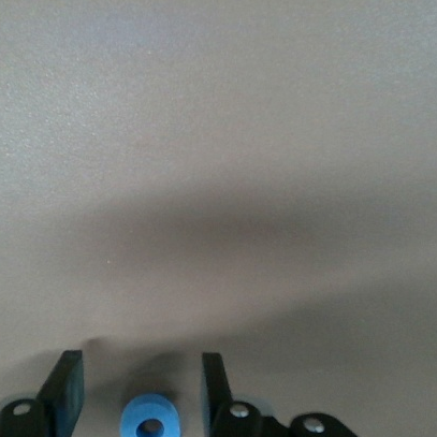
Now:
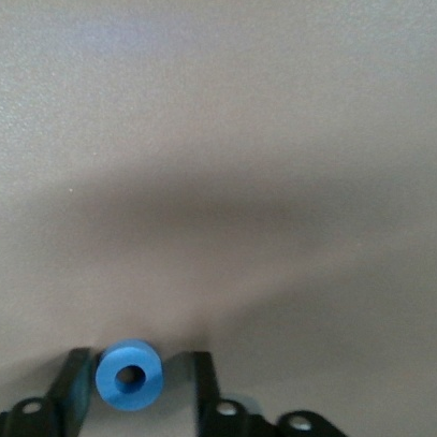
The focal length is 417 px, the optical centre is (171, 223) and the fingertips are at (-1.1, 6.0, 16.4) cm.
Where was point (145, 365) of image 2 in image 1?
[164, 419]
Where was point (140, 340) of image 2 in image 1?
[159, 394]
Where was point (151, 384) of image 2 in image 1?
[169, 436]
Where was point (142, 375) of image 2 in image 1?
[160, 427]
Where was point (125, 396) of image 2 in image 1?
out of view
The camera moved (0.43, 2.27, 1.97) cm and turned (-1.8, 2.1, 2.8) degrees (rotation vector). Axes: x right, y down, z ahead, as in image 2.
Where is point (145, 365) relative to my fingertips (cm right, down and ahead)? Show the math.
Match in image 1: (164, 419)
Lens distortion: small
Corrected for the turn = (164, 419) rotated by (1.8, -2.1, -2.8) degrees = (158, 404)
Disparity in y = 404 - 365 = 39 px
Pixels from centre = 404 - 223 = 181 px
Depth = (focal length * move down - pixels from centre * move ahead) / disparity = (417 * 2.27 - 181 * 1.97) / 39 = (946.59 - 356.57) / 39 = 590.02 / 39 = 15.1 cm
Right of the camera = (x - centre x) * depth / focal length = (145 - 171) * 15.1 / 417 = -0.9 cm
Down from the camera = (y - centre y) * depth / focal length = (365 - 223) * 15.1 / 417 = 5.1 cm
Offset = (right, down, depth) - fingertips = (-0.9, 5.1, 15.1) - (-1.1, 6.0, 16.4) = (0.2, -0.9, -1.3) cm
Between the fingers? yes
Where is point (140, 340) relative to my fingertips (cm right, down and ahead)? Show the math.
Match in image 1: (159, 394)
Lens distortion: small
Corrected for the turn = (159, 394) rotated by (1.8, -2.1, -2.8) degrees = (152, 380)
Disparity in y = 380 - 340 = 40 px
Pixels from centre = 380 - 223 = 157 px
Depth = (focal length * move down - pixels from centre * move ahead) / disparity = (417 * 2.27 - 157 * 1.97) / 40 = (946.59 - 309.29) / 40 = 637.3 / 40 = 15.9 cm
Right of the camera = (x - centre x) * depth / focal length = (140 - 171) * 15.9 / 417 = -1.2 cm
Down from the camera = (y - centre y) * depth / focal length = (340 - 223) * 15.9 / 417 = 4.5 cm
Offset = (right, down, depth) - fingertips = (-1.2, 4.5, 15.9) - (-1.1, 6.0, 16.4) = (-0.1, -1.5, -0.5) cm
Between the fingers? maybe
